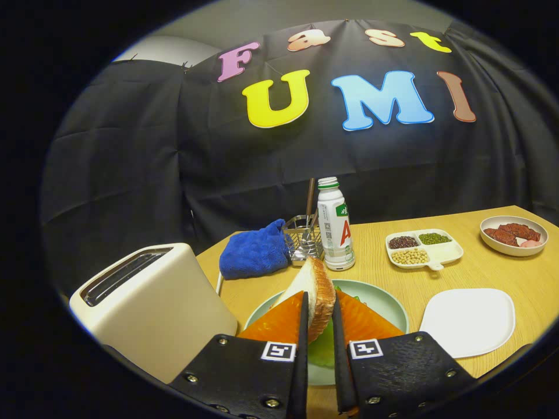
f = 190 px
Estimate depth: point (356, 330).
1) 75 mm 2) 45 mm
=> 1
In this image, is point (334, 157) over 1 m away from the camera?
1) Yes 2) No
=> 2
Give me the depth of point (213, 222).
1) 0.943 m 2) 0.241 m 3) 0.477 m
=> 1
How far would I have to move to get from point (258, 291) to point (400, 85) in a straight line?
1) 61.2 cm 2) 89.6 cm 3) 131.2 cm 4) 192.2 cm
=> 2
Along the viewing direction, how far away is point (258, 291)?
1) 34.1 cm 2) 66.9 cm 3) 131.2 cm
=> 1
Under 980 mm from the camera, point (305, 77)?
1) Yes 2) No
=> 1
